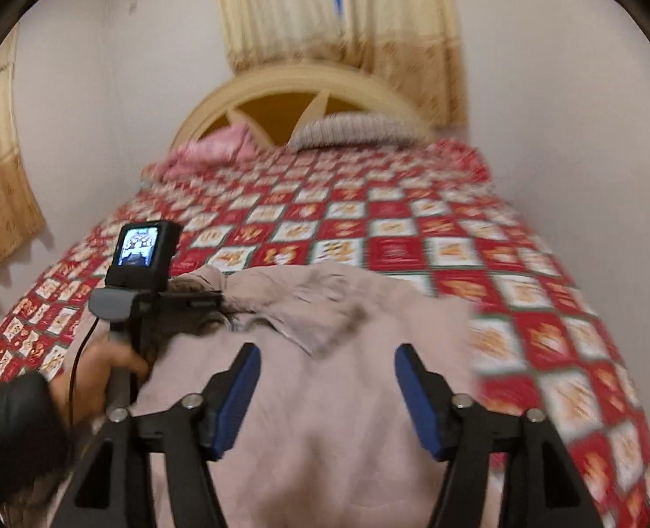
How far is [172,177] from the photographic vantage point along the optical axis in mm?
1177

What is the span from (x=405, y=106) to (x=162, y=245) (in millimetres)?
1500

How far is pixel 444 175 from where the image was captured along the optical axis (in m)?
0.764

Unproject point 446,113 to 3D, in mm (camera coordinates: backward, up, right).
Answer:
(-1235, 864, 680)

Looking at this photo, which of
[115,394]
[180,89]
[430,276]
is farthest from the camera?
[180,89]

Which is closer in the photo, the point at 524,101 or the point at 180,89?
the point at 524,101

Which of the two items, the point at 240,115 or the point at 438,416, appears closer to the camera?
the point at 438,416

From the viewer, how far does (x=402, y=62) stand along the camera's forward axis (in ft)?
3.762

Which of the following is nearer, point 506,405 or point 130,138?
point 506,405

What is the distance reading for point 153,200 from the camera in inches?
36.48

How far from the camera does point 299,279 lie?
0.324 meters

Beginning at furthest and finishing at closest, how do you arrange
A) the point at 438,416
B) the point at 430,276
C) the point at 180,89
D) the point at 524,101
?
1. the point at 180,89
2. the point at 524,101
3. the point at 430,276
4. the point at 438,416

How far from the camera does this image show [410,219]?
1.648ft

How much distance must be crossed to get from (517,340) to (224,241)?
1.694ft

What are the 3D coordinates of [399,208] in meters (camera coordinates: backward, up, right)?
(-0.550, 0.120, 0.159)

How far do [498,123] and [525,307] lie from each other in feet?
5.065

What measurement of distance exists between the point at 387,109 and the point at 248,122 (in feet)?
2.682

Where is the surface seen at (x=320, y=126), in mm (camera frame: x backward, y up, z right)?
(-1155, 653, -21)

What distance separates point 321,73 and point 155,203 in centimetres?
110.6

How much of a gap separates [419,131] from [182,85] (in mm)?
1529

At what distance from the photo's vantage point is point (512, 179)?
1.391m

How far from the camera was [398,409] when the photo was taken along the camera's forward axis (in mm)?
168

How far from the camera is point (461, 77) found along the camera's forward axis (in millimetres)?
1100
